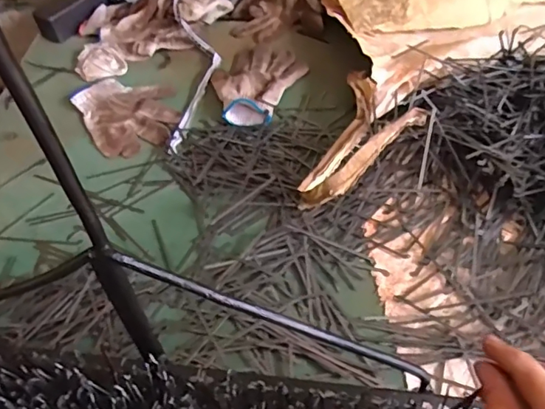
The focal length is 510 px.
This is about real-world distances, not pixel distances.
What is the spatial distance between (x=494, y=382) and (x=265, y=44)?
0.688 metres

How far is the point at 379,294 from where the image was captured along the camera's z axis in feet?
1.767

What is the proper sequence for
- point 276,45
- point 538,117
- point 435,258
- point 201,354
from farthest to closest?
point 276,45, point 538,117, point 435,258, point 201,354

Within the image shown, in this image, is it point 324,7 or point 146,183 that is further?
point 324,7

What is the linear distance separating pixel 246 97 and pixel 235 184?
0.163 metres

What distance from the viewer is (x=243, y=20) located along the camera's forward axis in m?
0.915

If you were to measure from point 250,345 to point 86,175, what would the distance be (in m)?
0.333

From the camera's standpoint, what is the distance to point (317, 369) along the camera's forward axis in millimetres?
484

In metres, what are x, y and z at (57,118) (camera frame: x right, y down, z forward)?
(-0.313, -0.125, 0.750)

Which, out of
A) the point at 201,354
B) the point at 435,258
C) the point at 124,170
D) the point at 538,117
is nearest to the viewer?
the point at 201,354

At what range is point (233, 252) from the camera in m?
0.590

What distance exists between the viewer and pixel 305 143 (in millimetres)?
696

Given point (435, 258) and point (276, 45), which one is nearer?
point (435, 258)

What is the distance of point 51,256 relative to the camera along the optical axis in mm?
619

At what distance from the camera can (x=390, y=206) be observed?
61.5cm

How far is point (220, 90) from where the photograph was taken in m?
0.766

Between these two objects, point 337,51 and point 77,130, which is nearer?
point 77,130

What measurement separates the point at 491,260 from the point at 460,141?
0.174m

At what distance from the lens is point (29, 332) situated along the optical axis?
53.4 cm

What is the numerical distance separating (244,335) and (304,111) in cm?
35.7

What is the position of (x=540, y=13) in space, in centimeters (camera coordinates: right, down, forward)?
(44.1, -31.3, 84.4)

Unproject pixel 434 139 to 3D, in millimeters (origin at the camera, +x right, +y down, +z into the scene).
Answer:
(208, -84, 661)

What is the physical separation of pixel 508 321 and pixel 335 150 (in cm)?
27.8
